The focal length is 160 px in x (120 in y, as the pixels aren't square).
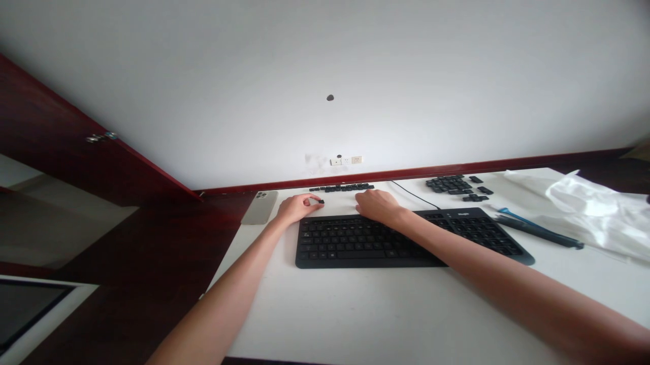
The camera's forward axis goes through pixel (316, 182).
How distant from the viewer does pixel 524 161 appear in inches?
61.52

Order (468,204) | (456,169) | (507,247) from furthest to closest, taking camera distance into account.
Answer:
(456,169), (468,204), (507,247)

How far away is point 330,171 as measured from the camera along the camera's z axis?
4.779 feet

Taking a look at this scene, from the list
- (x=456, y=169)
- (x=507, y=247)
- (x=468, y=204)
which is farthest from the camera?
(x=456, y=169)

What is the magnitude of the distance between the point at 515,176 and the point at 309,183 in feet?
4.59

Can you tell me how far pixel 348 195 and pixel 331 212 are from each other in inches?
3.81

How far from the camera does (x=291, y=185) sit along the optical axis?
1734 millimetres

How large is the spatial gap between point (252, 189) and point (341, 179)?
3.547ft

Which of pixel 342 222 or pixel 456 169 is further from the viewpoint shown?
pixel 456 169

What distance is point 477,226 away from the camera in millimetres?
330

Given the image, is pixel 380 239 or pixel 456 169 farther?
pixel 456 169

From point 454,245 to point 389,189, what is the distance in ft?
0.84

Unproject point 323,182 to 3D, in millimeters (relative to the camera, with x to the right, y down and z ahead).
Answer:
(76, 6, 1602)

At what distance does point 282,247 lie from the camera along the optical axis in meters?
0.37

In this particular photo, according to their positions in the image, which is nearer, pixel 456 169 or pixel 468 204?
pixel 468 204

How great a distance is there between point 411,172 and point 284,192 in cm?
121.0

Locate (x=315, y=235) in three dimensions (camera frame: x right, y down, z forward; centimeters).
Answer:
(-0.3, 16.7, 37.0)

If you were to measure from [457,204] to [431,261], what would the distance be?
0.689 feet

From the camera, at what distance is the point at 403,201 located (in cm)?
42.1

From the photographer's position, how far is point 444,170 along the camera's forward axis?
1.29m

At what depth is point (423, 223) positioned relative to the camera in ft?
0.90

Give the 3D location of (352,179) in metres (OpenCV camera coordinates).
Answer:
(0.356, -0.023, 1.541)

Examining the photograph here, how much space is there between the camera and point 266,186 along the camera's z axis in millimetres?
1853
